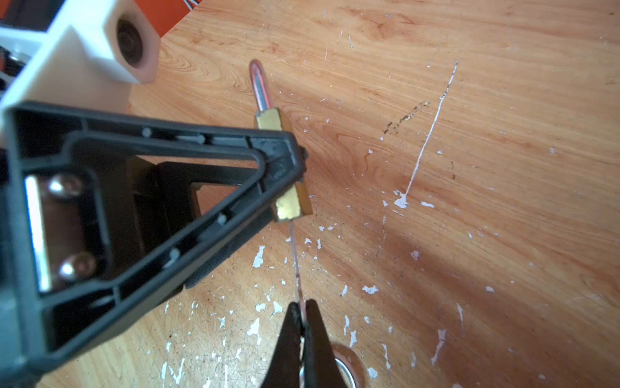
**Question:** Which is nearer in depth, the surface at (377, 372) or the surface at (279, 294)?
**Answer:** the surface at (377, 372)

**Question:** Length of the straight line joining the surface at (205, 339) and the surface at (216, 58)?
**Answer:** 388 mm

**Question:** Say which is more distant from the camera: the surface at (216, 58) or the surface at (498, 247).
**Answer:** the surface at (216, 58)

